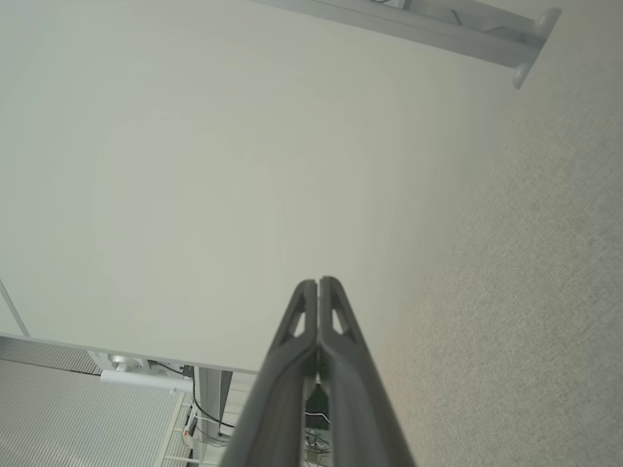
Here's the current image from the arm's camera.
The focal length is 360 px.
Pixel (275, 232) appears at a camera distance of 78.4 centimeters.
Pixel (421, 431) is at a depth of 33.8 centimeters.
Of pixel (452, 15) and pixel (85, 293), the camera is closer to pixel (452, 15).
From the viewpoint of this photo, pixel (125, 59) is 59.4 centimeters away.
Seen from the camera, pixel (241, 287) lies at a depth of 89.4 centimeters.
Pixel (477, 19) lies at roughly 53.0 centimeters from the camera.
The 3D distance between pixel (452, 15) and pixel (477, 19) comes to 3.7 centimeters.
